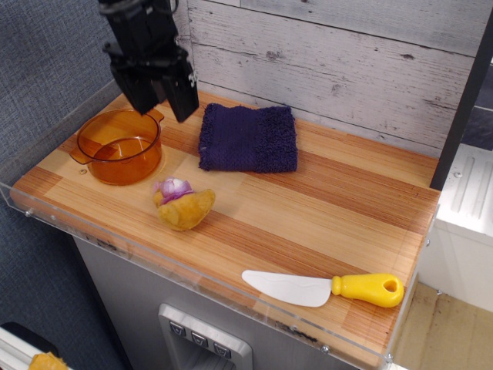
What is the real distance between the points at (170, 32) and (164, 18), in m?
0.014
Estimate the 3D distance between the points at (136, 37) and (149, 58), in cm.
1.9
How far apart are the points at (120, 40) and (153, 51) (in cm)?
2.9
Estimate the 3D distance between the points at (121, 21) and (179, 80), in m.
0.064
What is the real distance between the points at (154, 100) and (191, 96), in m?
0.059
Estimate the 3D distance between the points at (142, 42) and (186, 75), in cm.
4.4
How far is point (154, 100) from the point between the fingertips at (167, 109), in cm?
2.7
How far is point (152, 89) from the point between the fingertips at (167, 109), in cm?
3.0
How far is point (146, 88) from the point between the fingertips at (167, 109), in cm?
3.1
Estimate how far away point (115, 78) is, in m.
0.434
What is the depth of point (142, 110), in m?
0.457
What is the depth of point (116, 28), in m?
0.386
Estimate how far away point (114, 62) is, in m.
0.440
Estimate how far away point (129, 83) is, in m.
0.437
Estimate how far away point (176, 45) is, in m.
0.394
